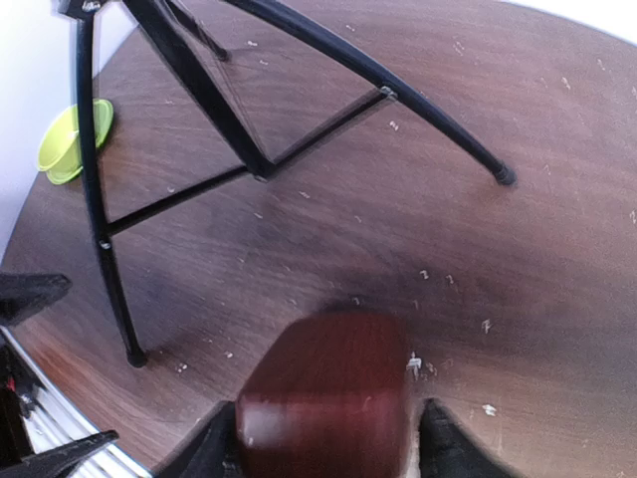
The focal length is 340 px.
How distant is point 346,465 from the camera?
68mm

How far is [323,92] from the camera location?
0.355 metres

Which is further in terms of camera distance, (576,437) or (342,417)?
(576,437)

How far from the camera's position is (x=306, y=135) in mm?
339

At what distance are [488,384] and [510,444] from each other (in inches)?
2.24

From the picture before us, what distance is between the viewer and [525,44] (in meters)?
0.326

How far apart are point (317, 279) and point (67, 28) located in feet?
2.281

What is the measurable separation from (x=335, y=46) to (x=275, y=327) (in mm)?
220

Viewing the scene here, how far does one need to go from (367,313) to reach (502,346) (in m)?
0.114

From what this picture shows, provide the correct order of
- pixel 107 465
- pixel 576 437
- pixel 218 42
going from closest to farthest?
pixel 576 437 < pixel 107 465 < pixel 218 42

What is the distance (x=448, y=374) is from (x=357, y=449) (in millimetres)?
199

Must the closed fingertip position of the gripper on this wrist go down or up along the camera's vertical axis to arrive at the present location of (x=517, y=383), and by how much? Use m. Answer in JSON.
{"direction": "down", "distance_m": 0.063}

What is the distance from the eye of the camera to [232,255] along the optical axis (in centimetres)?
31.1

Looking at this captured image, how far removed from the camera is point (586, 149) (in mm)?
268

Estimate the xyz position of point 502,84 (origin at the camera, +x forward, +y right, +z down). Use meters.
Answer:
(0.313, 0.198, -0.169)

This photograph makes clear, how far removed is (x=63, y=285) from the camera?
0.154 meters

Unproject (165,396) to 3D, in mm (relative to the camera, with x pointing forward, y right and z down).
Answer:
(278, -153, 155)

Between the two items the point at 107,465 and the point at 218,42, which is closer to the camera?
the point at 107,465

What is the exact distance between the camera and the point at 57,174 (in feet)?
1.269

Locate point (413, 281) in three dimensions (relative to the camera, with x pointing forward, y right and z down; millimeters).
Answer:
(268, 74, 36)

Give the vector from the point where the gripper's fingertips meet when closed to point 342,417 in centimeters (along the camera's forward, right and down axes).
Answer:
(-2.0, 0.3, -1.2)

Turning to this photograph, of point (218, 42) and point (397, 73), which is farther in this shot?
point (218, 42)

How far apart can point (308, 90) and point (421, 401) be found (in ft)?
1.098

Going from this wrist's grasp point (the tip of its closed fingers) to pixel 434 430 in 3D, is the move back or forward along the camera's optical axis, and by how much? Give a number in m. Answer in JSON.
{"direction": "back", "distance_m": 0.021}

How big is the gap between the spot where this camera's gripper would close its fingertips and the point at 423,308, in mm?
185

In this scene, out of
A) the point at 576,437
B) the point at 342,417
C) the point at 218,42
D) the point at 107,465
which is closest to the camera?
the point at 342,417

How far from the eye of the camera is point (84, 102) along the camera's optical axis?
0.452ft
